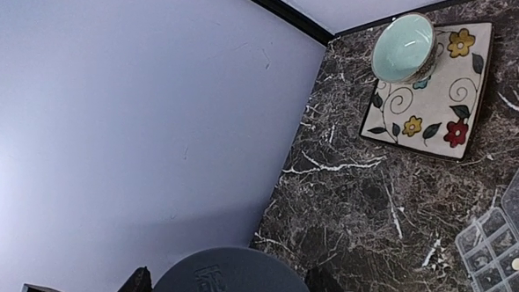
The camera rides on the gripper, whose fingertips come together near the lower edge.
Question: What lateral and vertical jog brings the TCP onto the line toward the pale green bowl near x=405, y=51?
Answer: 27.0 cm to the right and 2.5 cm up should do it.

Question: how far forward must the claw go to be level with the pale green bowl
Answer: Roughly 35.4 cm.

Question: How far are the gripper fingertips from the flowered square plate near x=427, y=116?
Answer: Distance is 39.9 cm.

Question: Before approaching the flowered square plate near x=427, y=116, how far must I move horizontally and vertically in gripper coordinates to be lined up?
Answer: To line the gripper up with the flowered square plate near x=427, y=116 in its own frame, it should move 28.2 cm to the right and 5.2 cm down.

